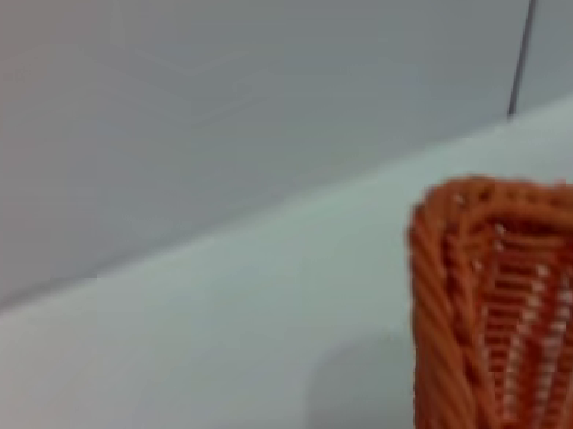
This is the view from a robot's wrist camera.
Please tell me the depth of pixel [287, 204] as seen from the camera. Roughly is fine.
approx. 46 cm
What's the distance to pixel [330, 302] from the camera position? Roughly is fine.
approx. 42 cm
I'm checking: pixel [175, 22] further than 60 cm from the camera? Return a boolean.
false
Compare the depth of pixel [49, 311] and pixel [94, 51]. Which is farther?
pixel [49, 311]
